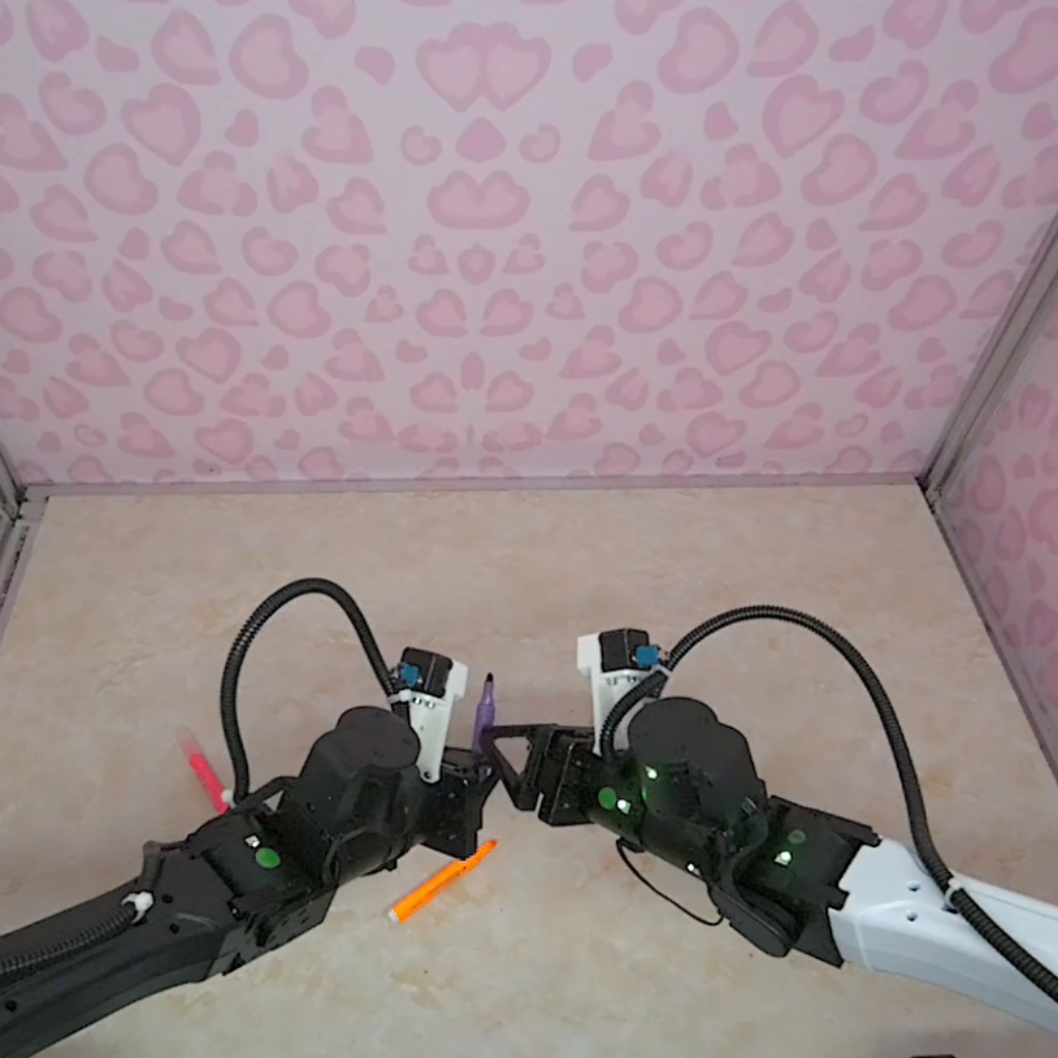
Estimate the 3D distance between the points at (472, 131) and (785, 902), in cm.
73.2
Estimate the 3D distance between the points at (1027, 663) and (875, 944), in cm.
71.6
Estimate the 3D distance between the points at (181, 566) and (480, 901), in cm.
53.4
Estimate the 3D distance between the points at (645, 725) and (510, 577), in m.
0.536
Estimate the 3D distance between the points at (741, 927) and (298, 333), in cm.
77.1
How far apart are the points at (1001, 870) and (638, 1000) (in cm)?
37.3
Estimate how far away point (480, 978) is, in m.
0.856
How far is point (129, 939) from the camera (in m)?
0.516
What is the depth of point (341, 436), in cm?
121.2
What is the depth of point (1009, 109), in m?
0.909
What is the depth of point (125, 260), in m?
1.025
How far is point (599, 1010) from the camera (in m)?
0.836
